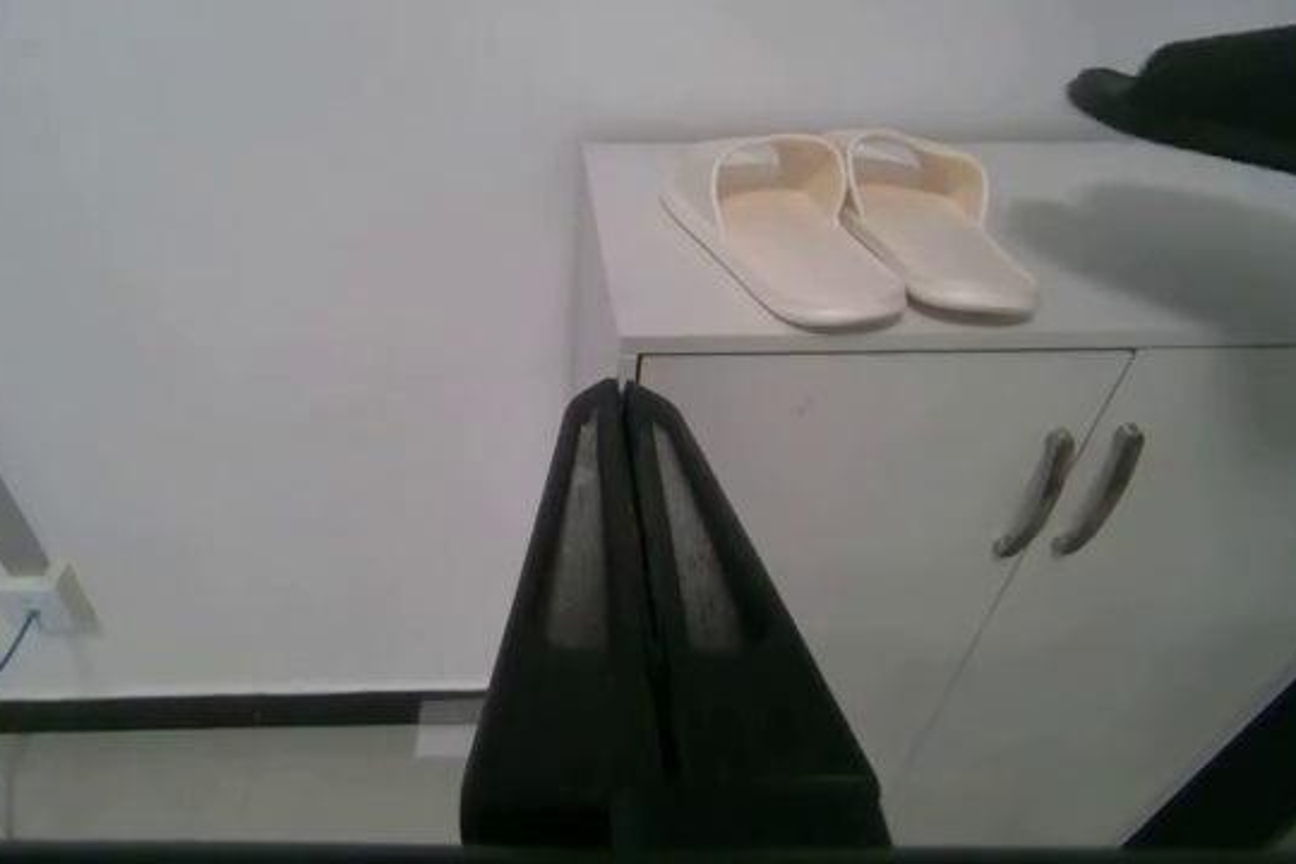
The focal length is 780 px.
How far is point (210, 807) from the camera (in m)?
0.778
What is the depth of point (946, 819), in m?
0.591
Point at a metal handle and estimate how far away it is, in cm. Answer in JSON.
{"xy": [1126, 435], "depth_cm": 34.6}
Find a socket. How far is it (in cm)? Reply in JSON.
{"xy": [49, 596], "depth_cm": 67.8}
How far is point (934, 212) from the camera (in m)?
0.369
